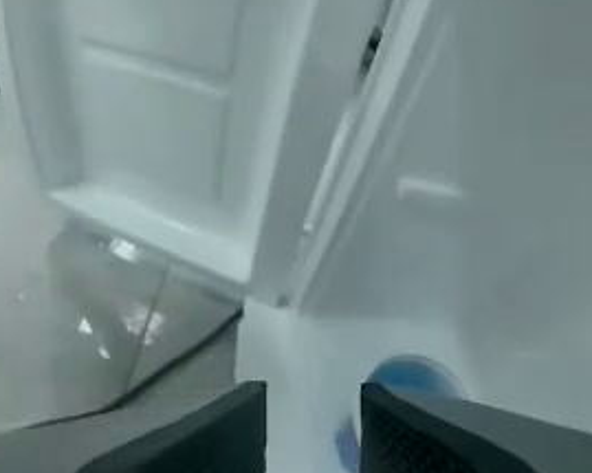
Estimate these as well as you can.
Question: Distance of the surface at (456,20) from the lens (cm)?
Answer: 10.7 centimetres

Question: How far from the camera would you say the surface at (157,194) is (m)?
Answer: 0.302 metres

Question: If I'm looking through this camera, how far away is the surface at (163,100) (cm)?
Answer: 22.6 centimetres

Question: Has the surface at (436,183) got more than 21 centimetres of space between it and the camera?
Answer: Nope

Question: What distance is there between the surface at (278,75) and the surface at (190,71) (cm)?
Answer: 6.6 centimetres

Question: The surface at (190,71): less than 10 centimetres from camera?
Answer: Nope

